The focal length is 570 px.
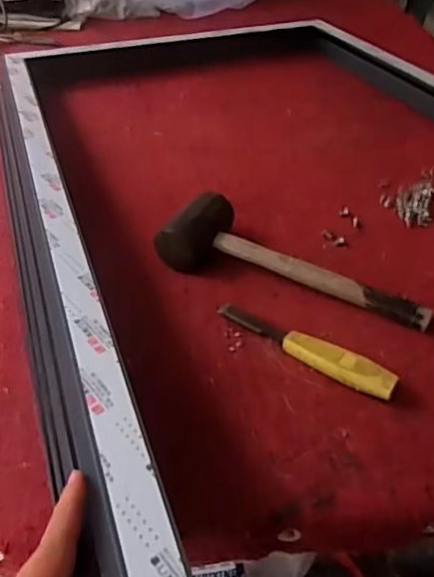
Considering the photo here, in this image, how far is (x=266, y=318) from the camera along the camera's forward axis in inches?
24.50

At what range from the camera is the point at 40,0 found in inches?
54.54

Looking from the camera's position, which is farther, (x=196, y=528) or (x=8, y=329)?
(x=8, y=329)

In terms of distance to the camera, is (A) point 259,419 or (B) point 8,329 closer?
(A) point 259,419

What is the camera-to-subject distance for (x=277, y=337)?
1.928ft

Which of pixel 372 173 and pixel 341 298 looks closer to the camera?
pixel 341 298

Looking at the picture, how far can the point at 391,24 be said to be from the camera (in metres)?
1.374

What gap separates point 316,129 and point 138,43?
45.4 centimetres

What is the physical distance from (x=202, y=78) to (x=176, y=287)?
2.077 ft

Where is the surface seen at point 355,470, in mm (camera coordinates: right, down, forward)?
(114, 150, 483)

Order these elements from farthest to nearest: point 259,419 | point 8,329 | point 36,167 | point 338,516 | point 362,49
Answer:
point 362,49, point 36,167, point 8,329, point 259,419, point 338,516

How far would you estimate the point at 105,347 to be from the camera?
46.2 centimetres

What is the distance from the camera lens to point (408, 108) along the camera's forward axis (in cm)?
98.4

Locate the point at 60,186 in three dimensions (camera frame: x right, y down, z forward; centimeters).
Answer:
(-18.5, -12.0, 66.2)

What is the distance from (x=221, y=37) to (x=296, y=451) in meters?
0.973

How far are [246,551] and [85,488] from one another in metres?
0.160

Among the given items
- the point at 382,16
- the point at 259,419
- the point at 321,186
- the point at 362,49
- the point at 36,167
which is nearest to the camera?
the point at 259,419

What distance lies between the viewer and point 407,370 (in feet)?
1.830

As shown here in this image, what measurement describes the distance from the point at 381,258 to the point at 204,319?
24.0 cm

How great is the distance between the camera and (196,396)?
52.6 centimetres

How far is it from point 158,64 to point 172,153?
0.346 meters

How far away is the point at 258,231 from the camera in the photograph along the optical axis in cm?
71.1

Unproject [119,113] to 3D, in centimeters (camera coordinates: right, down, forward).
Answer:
(-17.1, -30.7, 97.5)
